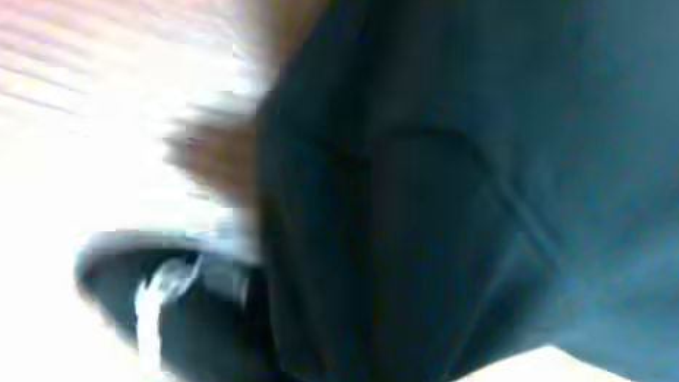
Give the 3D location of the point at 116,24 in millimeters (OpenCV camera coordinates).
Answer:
(-68, -51, 154)

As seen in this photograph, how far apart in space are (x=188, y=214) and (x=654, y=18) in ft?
0.58

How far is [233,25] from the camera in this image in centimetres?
15.7

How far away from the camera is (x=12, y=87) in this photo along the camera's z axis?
15.9 centimetres

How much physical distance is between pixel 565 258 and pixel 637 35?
8.7 centimetres

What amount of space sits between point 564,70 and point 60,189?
18.0cm

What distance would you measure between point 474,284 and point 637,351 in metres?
0.10

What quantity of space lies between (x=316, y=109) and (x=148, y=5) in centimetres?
6.0

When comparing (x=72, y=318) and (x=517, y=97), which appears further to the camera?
(x=72, y=318)

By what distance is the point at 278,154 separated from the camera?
169 mm

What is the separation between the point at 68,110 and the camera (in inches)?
6.39

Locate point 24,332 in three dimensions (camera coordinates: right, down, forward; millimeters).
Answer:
(-121, 55, 189)

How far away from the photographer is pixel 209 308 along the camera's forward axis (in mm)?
181

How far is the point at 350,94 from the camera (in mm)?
165

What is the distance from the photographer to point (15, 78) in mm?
158

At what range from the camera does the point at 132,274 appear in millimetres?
182

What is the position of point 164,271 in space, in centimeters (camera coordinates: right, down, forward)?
(-6.5, 3.0, 18.1)

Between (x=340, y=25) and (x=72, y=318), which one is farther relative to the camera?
(x=72, y=318)

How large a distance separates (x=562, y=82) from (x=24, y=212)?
0.639 ft

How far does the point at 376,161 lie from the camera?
169 millimetres

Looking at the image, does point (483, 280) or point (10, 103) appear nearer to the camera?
point (10, 103)
